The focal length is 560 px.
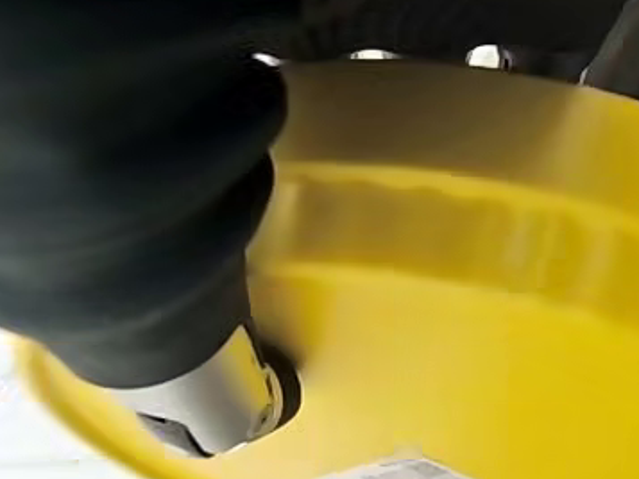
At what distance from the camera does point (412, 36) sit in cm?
8.8

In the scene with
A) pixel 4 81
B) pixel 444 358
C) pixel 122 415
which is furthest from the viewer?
pixel 122 415

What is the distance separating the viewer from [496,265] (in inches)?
2.88

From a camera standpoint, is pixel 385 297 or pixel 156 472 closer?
pixel 385 297

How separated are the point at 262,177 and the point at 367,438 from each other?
10.5cm

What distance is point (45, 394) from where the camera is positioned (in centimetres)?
16.7

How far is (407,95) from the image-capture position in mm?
86

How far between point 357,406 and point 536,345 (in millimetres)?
54

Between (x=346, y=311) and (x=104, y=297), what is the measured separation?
57 millimetres

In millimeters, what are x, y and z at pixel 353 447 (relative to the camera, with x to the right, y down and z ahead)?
(10, 61, 159)

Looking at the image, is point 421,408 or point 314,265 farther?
point 421,408

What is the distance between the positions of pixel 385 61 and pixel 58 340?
6.2 centimetres

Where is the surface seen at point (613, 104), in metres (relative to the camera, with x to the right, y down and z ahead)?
(0.043, -0.020, 0.083)

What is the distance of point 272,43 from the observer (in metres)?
0.067

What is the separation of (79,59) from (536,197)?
0.056 m

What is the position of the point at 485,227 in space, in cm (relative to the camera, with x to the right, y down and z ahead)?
(2.2, -0.1, 7.5)

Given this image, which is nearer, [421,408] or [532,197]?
[532,197]

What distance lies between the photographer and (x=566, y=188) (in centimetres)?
7.5

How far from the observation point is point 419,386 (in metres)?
0.125

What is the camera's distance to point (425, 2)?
0.264 feet

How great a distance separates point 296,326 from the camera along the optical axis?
0.121m

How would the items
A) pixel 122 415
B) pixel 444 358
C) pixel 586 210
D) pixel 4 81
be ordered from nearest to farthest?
pixel 4 81, pixel 586 210, pixel 444 358, pixel 122 415
